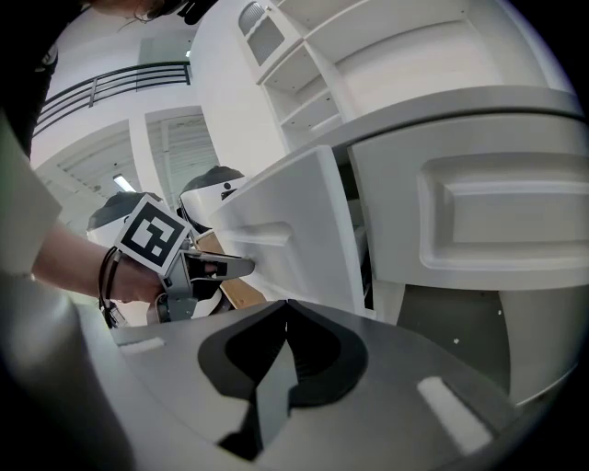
> Which lies at a shorter distance from the camera: the spot at pixel column 403, row 155 or the spot at pixel column 214, row 269? Use a full sentence.
Between the spot at pixel column 403, row 155 and the spot at pixel column 214, row 269, the one that comes first in depth is the spot at pixel column 403, row 155.
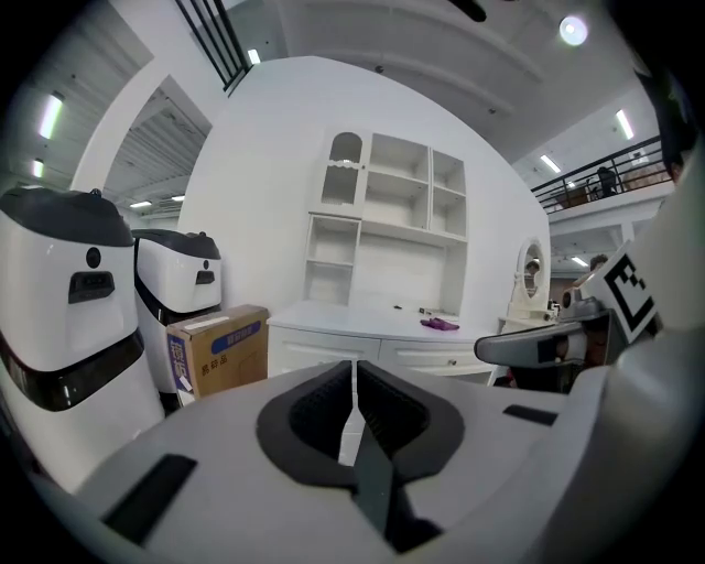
> Which lies at a shorter distance from the camera: the spot at pixel column 392, row 386 or the spot at pixel column 266, row 173? Use a full sentence.
Between the spot at pixel column 392, row 386 and the spot at pixel column 266, row 173, the one that comes first in depth is the spot at pixel column 392, row 386.
